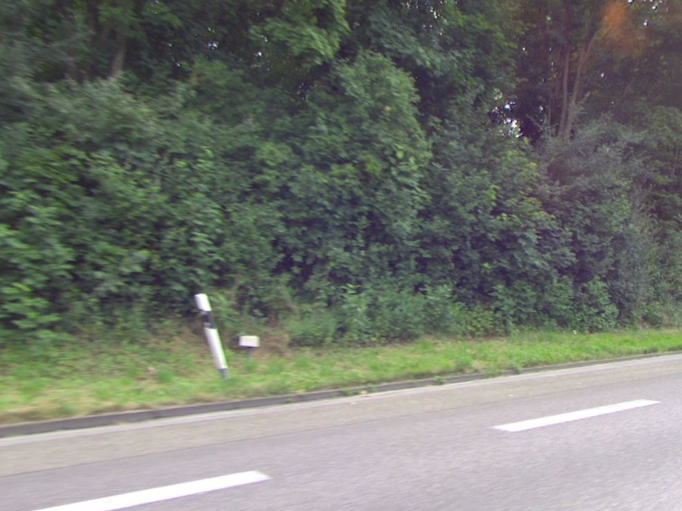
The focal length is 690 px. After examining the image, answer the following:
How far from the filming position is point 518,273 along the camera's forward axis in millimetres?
16277

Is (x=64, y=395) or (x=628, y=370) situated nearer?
(x=64, y=395)

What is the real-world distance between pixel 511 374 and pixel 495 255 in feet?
15.5

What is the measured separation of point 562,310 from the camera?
1672cm

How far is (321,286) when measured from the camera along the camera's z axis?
13.0 m

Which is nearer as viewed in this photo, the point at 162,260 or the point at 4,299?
the point at 4,299

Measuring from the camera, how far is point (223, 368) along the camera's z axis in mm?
9567

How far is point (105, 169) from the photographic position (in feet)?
37.0

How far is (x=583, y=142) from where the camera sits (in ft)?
57.6

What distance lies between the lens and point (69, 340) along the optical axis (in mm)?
10368

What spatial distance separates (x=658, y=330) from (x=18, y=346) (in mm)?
15917

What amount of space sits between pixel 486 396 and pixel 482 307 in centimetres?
656

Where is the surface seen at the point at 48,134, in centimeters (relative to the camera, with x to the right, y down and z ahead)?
(-482, -191, 1190)

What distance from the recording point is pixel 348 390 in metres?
9.68

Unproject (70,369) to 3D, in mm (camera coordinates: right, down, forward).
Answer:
(-3702, 1522, 9737)

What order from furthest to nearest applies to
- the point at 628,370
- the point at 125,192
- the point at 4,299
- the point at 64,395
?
the point at 628,370 → the point at 125,192 → the point at 4,299 → the point at 64,395

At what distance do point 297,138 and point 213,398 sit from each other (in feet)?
23.0

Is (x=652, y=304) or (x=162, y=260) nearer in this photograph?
(x=162, y=260)

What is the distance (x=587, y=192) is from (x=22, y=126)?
1312cm

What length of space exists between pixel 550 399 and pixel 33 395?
638 centimetres

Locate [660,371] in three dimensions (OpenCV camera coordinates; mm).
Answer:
(5676, 1990, 11767)

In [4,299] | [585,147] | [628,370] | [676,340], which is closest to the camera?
[4,299]

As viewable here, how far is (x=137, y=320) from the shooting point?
36.6 feet
